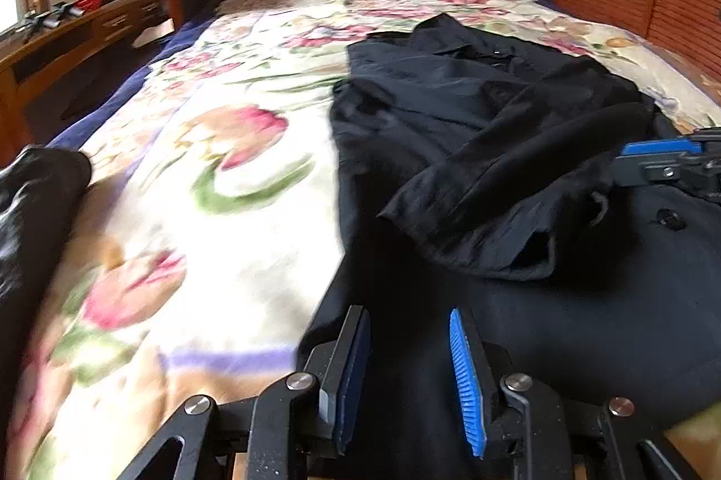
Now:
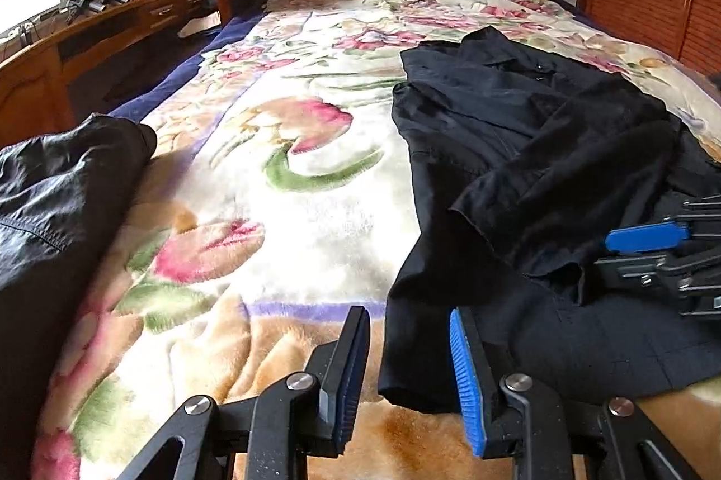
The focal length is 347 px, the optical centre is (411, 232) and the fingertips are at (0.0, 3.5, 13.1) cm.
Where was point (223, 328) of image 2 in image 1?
[142, 383]
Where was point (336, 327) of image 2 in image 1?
[251, 381]
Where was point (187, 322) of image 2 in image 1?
[111, 375]
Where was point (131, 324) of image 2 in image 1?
[64, 377]
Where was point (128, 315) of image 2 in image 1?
[61, 366]
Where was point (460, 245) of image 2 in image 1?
[388, 266]
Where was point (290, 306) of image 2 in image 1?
[205, 357]
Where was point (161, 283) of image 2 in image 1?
[89, 330]
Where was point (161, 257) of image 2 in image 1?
[90, 299]
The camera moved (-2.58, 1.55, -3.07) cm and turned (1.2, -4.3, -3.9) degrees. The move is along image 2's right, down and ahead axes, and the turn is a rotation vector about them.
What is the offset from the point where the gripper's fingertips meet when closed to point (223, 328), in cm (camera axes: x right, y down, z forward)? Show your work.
Match in image 1: (142, 383)
Lens distortion: too large to triangulate
Depth by eye ≈ 15.0 cm
Right of the camera ≈ -9.4 cm
Down from the camera ≈ 4.8 cm
Offset = (right, down, depth) - fingertips = (-9.4, 4.8, 15.0) - (0.0, 3.5, 13.1) = (-9.4, 1.3, 1.9) cm
Between the fingers? no
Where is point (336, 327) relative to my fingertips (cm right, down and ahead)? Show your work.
Match in image 1: (251, 381)
Lens distortion: too large to triangulate
Depth by eye ≈ 16.2 cm
Right of the camera ≈ -3.6 cm
Down from the camera ≈ 4.6 cm
Offset = (right, down, depth) - fingertips = (-3.6, 4.6, 16.2) - (0.0, 3.5, 13.1) = (-3.6, 1.1, 3.1) cm
Between the fingers? no
